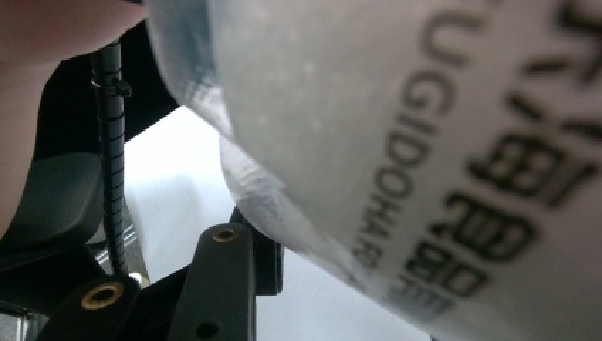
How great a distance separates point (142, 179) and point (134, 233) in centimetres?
6.7

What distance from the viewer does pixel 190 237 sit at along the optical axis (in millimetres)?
270

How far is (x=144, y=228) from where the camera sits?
29.8 centimetres

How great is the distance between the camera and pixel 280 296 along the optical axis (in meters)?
0.21

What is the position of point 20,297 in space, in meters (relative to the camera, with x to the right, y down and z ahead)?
(-0.207, 0.094, 0.228)

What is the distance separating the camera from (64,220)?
19.5 cm

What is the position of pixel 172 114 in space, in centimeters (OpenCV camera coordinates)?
(-16.3, -7.3, 39.5)

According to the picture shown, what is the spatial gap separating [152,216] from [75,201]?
0.10 metres

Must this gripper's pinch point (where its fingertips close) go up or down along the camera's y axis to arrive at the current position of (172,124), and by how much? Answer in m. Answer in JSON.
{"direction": "up", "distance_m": 0.067}

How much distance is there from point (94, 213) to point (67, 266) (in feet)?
0.24

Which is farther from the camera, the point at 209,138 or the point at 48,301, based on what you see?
the point at 209,138

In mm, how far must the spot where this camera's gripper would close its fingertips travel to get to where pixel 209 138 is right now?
260

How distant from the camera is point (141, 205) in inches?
12.49

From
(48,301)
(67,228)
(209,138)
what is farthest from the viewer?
(209,138)

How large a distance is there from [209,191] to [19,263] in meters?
0.14

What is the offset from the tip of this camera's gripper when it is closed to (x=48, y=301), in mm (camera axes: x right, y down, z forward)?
(-206, 94, 128)

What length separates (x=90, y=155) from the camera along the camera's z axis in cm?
24.0

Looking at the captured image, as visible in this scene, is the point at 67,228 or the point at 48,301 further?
the point at 48,301

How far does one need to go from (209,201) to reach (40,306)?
0.492ft

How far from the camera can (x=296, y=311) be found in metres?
0.20

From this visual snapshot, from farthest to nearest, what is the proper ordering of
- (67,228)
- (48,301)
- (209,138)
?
1. (209,138)
2. (48,301)
3. (67,228)

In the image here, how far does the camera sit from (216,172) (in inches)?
12.10

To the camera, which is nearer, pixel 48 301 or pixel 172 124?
pixel 48 301

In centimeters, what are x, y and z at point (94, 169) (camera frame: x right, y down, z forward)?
(-15.2, -0.1, 22.7)

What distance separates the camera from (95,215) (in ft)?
0.67

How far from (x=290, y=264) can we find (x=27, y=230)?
170mm
